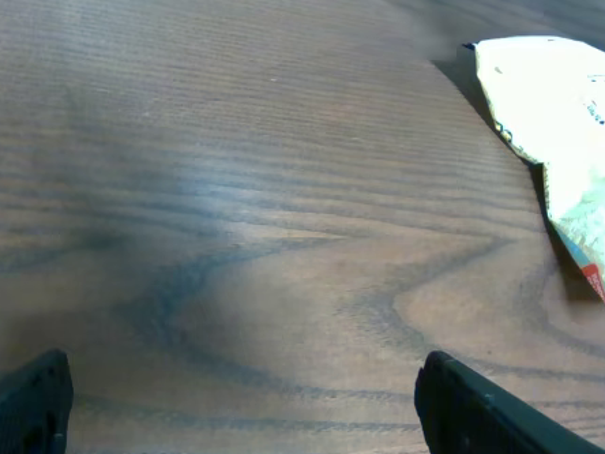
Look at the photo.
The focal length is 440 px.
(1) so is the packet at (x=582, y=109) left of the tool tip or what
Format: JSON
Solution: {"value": false}
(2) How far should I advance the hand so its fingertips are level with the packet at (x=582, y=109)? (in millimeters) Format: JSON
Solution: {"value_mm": 215}
